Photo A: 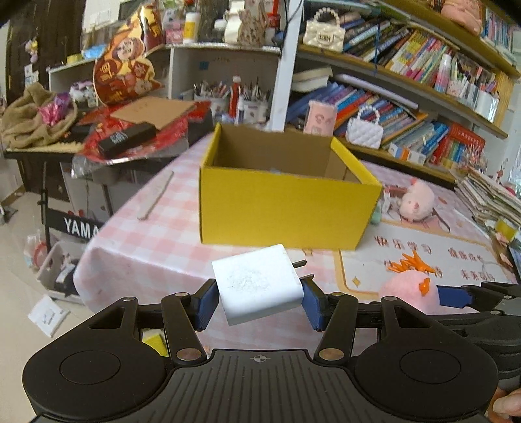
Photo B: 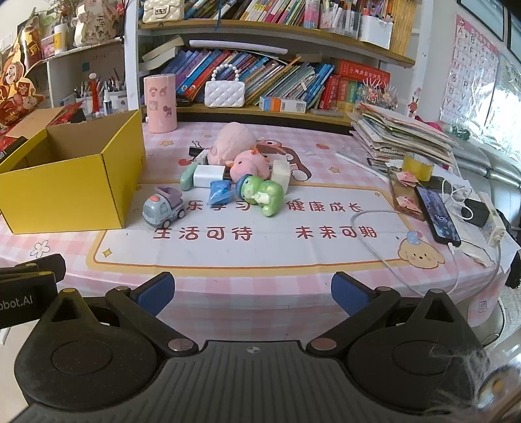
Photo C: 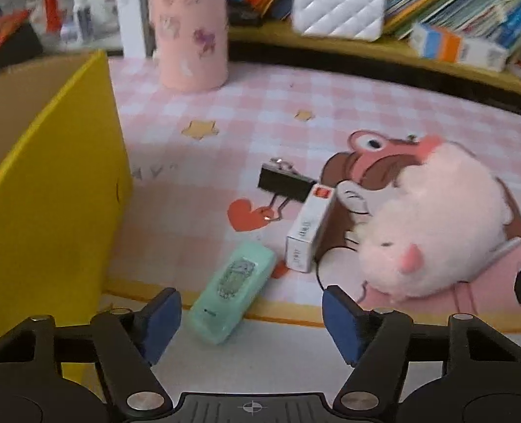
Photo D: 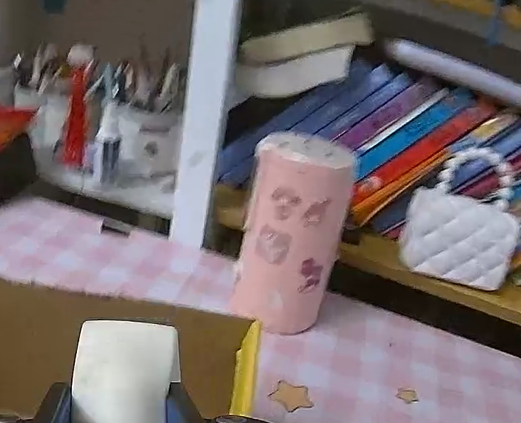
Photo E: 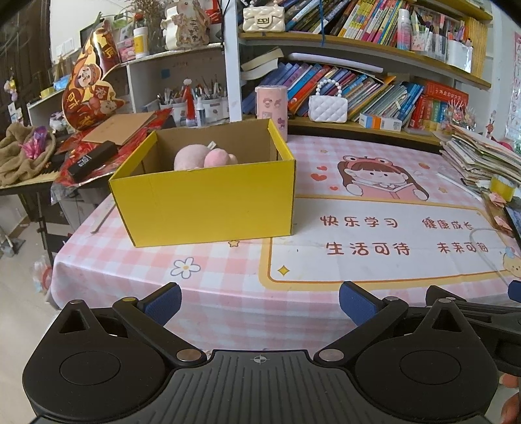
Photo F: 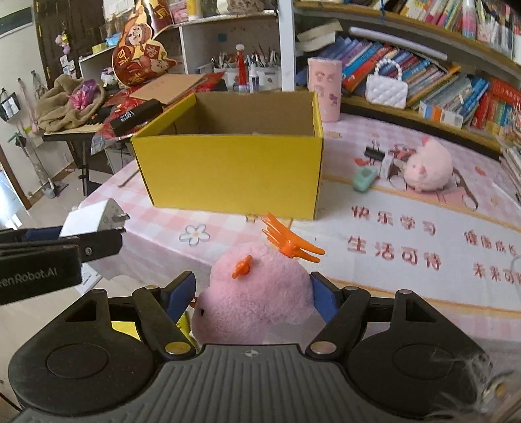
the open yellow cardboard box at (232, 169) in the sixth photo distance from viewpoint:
29.6 centimeters
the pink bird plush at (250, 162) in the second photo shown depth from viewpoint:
41.3 centimeters
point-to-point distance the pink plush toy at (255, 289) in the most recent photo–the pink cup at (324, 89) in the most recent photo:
57.6 centimeters
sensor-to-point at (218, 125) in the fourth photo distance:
57.0 centimeters
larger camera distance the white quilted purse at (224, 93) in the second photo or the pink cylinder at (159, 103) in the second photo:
the white quilted purse
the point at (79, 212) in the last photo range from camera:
16.6 centimeters
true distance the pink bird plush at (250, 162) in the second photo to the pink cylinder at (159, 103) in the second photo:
36.0 centimeters
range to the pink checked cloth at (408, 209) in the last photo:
34.3 centimeters
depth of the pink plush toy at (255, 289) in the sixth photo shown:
11.1 centimeters
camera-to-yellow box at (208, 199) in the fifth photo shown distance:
30.4 centimeters
